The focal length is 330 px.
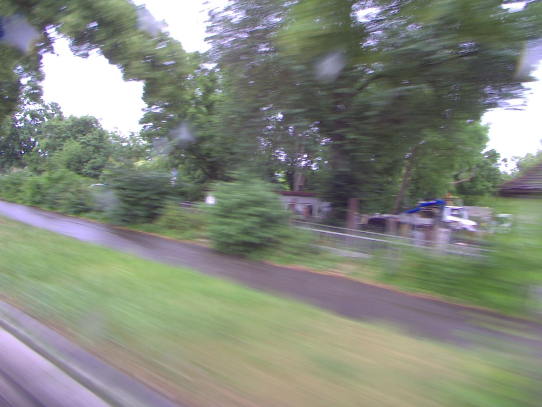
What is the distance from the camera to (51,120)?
50998 mm

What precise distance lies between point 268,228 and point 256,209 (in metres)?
0.54

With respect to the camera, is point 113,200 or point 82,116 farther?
point 82,116

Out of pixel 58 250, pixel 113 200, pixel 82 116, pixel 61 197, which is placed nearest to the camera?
pixel 58 250

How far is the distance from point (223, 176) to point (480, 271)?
25740 millimetres

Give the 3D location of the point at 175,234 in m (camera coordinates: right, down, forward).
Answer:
(-2.80, 0.89, 9.94)

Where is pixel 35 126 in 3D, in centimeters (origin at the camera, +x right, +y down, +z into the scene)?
(-3671, -1149, 5384)

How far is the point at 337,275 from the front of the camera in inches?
276

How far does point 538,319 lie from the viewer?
17.1 feet

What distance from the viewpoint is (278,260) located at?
7668mm

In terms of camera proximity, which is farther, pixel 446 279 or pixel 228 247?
pixel 228 247

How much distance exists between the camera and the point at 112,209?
11157 millimetres

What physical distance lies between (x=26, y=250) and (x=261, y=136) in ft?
24.0

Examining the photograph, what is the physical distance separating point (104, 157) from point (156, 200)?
32575mm

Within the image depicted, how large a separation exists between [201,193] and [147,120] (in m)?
7.43

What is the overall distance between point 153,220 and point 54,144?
1558 inches

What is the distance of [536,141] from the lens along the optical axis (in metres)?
1.99

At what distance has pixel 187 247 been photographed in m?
9.09

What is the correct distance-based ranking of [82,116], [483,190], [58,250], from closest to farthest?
[58,250] < [82,116] < [483,190]

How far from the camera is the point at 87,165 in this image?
1475 inches

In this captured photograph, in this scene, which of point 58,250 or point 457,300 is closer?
point 457,300

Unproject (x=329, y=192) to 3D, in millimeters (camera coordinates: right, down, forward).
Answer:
(2981, -530, 16814)

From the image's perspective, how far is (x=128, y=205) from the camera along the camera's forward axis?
10.9m
